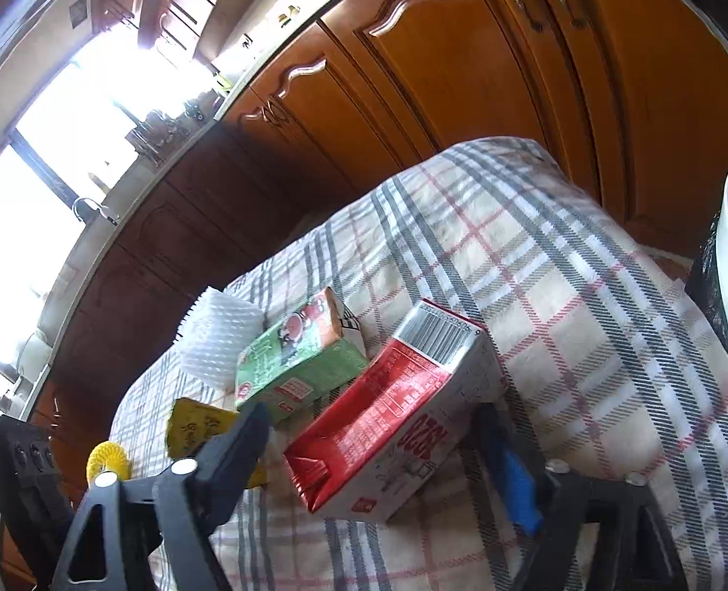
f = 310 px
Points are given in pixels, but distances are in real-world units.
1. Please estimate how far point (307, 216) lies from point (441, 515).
153.1 centimetres
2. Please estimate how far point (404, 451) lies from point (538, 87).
59.3 centimetres
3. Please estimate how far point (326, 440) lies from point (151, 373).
45.8 centimetres
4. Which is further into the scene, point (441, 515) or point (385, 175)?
point (385, 175)
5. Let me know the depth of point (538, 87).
38.1 centimetres
